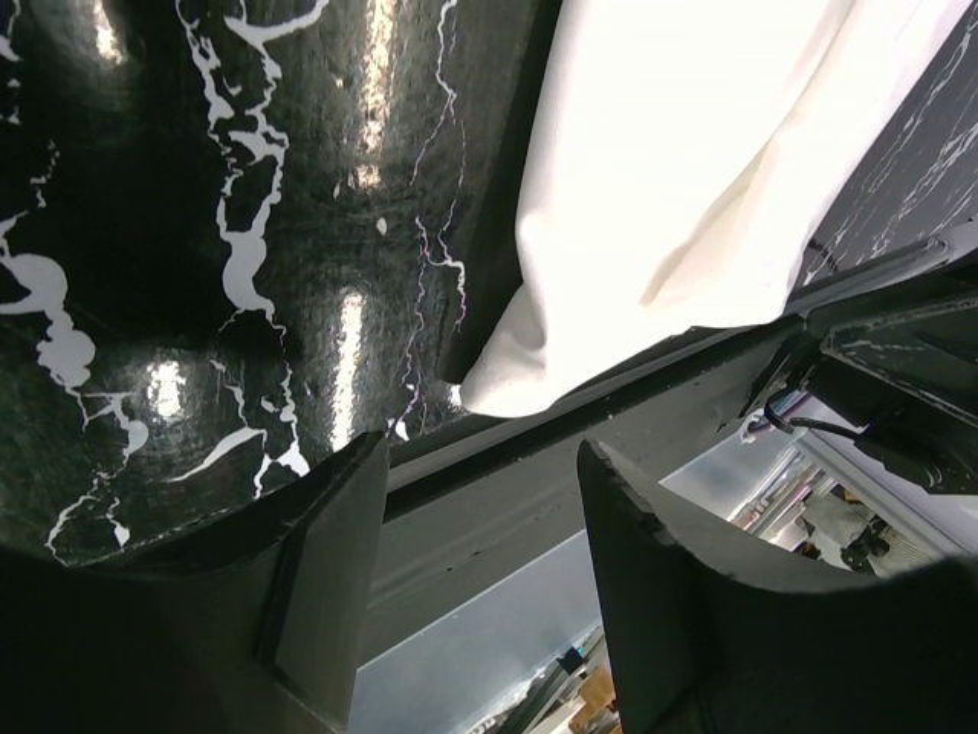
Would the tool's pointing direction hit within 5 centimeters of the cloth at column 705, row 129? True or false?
false
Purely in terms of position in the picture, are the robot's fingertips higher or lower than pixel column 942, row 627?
higher
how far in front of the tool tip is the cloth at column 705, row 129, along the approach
~75 millimeters
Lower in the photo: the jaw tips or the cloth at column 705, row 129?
the jaw tips
